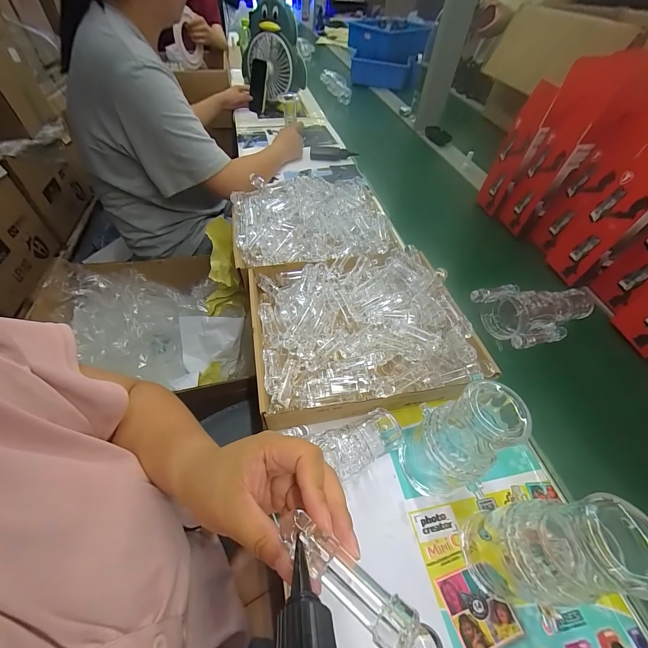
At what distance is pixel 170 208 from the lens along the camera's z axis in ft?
2.689

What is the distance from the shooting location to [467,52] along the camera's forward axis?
1.814 m

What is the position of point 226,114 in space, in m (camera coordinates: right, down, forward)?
(-0.419, -0.881, 1.308)

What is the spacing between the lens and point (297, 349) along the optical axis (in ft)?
1.414

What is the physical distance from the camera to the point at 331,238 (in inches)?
23.13

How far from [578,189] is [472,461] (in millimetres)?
626

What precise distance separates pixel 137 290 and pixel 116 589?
0.660m

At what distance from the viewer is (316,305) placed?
1.473 feet

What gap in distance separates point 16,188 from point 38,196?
0.163m

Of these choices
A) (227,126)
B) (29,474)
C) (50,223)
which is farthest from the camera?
(50,223)

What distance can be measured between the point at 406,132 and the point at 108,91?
3.292ft

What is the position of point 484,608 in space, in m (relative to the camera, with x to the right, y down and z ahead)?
(0.158, 0.282, 0.291)

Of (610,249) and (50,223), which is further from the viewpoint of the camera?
(50,223)

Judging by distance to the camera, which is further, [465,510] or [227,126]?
[227,126]

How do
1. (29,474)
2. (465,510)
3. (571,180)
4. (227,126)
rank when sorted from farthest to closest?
(227,126) → (571,180) → (465,510) → (29,474)

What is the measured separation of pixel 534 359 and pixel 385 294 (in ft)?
1.130

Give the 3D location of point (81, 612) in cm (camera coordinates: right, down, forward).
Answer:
(-15.1, 17.9, 17.4)

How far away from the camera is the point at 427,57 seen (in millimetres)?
1182

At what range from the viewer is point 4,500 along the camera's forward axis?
0.543ft

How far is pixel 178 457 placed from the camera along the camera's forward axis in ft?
0.784

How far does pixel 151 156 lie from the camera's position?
679mm

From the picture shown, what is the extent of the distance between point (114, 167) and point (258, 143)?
1.521 ft

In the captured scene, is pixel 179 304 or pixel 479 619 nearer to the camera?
pixel 479 619
